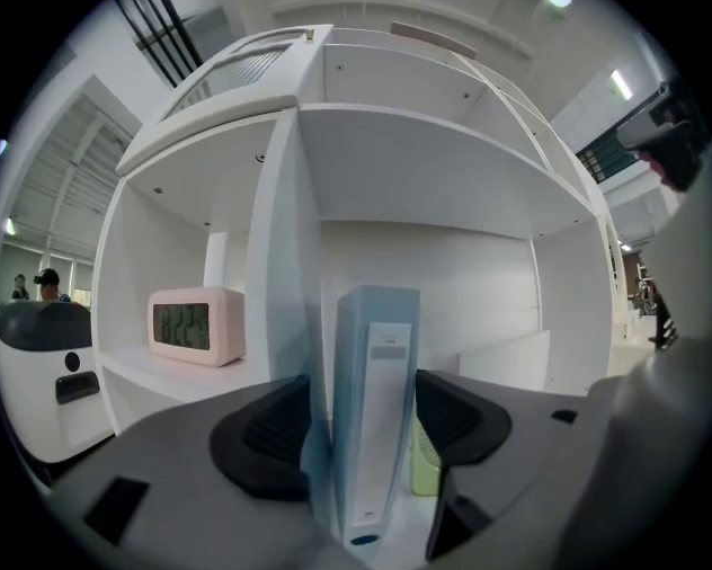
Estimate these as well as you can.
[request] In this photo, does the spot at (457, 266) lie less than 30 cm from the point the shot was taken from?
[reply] no
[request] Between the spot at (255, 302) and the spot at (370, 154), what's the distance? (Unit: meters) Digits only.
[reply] 0.21
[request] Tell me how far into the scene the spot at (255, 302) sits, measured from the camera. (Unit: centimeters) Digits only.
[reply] 10
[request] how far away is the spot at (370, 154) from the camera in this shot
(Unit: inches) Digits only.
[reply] 7
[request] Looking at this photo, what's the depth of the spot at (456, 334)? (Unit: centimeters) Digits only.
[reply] 36
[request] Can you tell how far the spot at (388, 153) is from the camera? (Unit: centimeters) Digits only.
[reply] 18
